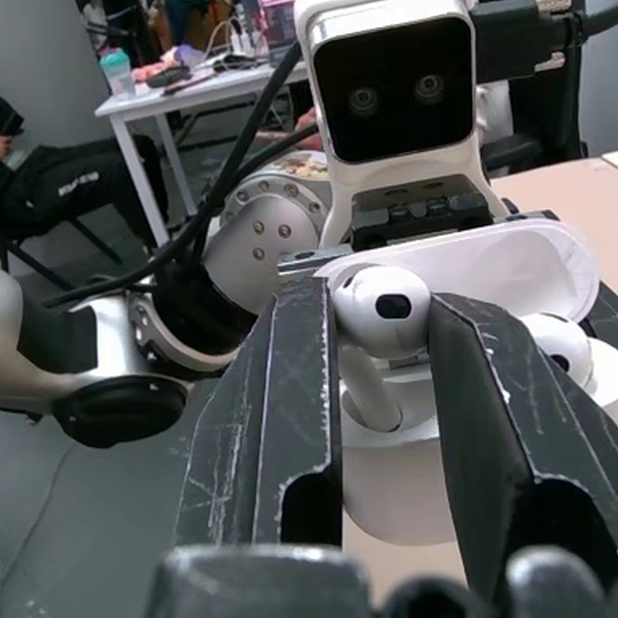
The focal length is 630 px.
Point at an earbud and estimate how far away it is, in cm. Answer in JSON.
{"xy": [383, 301], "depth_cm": 9.9}
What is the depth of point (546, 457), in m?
0.062
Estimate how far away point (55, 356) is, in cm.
28.4
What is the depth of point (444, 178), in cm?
17.5
